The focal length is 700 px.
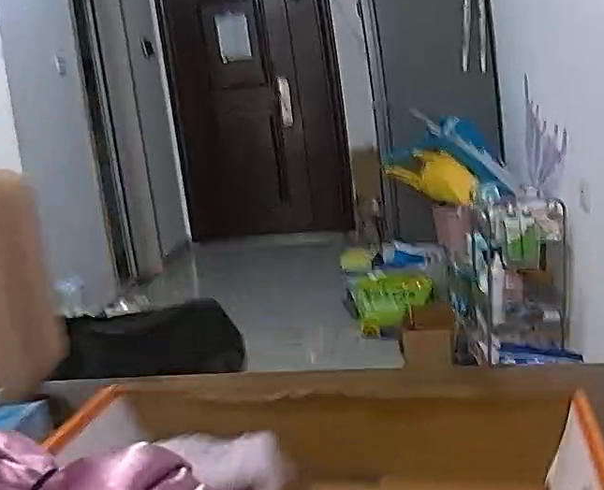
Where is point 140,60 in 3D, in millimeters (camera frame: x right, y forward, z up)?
(-1005, 4421, 1247)

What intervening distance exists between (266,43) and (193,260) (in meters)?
1.587

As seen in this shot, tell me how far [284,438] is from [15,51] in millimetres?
2778

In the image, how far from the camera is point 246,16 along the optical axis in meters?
4.669

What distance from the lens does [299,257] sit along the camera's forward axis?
4.441 metres

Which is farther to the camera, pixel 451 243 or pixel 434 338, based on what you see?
pixel 451 243

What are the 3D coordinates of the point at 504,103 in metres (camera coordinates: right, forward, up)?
(0.867, 2.877, 0.631)

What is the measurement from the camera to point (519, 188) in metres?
2.333

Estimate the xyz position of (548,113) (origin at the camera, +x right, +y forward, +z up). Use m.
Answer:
(0.795, 2.142, 0.450)

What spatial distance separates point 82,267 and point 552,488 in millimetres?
3123

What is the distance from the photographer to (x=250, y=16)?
4.664 metres

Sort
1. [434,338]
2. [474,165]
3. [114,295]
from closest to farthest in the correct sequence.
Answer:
[434,338] → [474,165] → [114,295]

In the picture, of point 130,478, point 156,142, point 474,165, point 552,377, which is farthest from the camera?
point 156,142

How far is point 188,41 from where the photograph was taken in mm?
4740

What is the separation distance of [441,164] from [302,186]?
2.231 metres

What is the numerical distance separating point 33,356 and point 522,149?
2.295 meters

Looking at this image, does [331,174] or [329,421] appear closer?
[329,421]

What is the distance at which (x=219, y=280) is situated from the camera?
4.045 meters

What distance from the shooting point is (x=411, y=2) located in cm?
291.4

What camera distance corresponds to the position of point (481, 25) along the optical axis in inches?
113.87

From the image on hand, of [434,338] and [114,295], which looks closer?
[434,338]

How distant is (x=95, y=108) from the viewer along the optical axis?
377.8cm

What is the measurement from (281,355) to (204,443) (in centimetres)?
237.9
